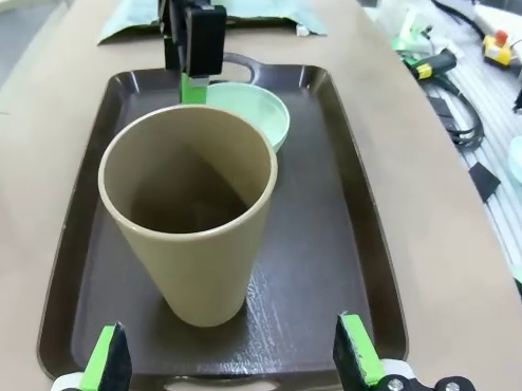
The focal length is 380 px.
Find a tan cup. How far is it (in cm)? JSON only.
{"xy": [187, 178], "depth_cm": 25.1}
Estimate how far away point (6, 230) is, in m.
0.365
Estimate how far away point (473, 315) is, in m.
0.288
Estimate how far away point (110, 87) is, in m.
0.462
